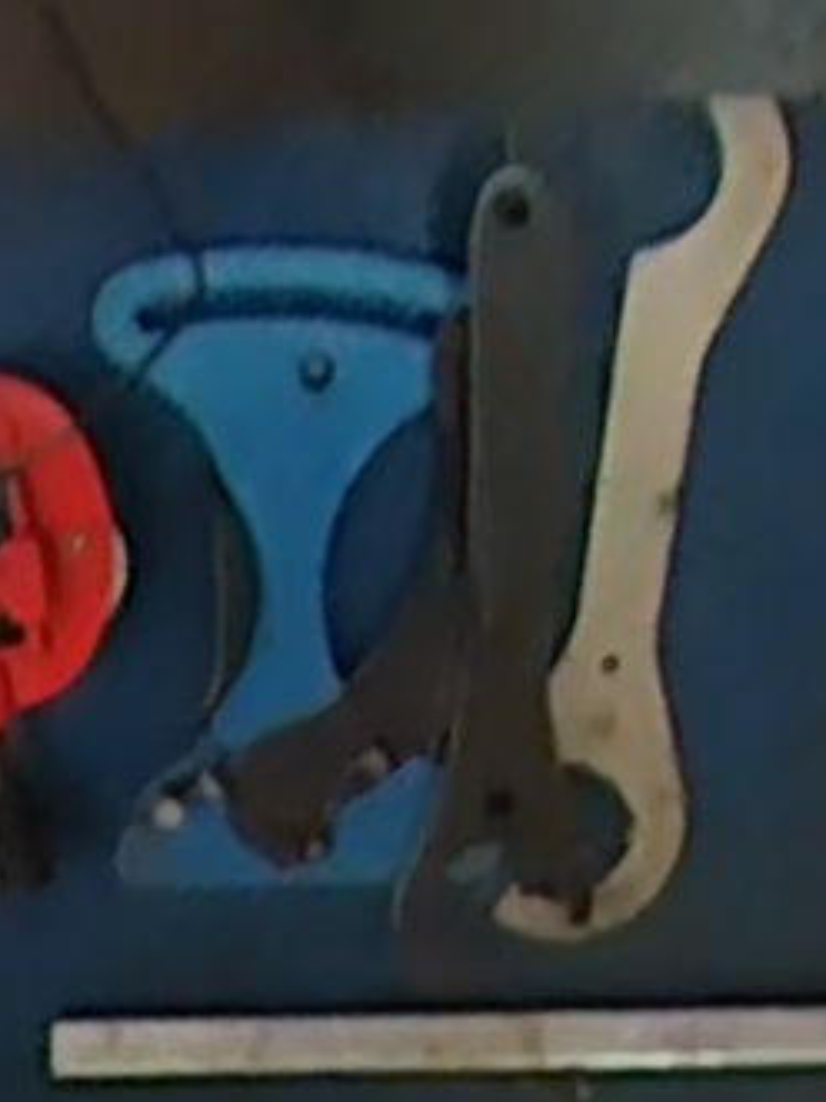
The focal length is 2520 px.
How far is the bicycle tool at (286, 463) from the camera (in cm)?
75.4
